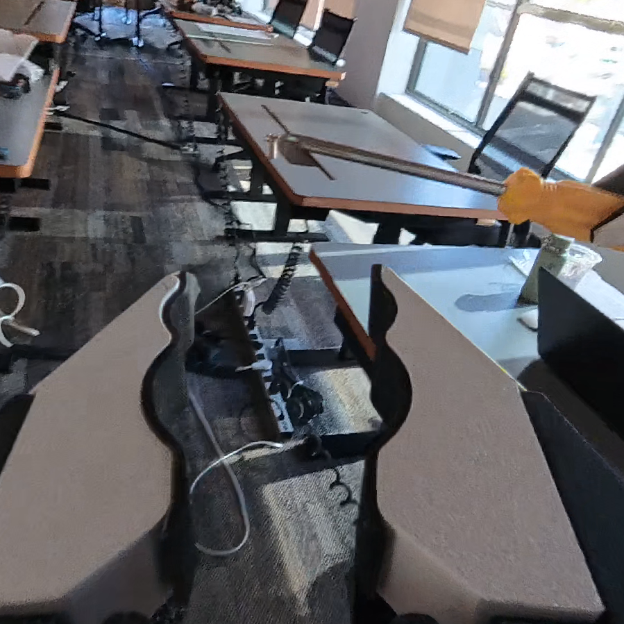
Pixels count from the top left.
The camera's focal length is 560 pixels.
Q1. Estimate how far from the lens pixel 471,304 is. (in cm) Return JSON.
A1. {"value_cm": 126.3}

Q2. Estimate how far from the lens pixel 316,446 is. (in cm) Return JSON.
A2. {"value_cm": 162.5}

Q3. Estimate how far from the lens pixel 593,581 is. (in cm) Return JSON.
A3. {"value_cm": 6.6}

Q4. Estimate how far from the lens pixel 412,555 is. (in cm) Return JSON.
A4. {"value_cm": 6.8}

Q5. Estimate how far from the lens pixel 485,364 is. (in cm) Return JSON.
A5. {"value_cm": 10.1}

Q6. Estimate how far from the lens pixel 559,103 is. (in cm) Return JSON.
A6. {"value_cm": 227.3}

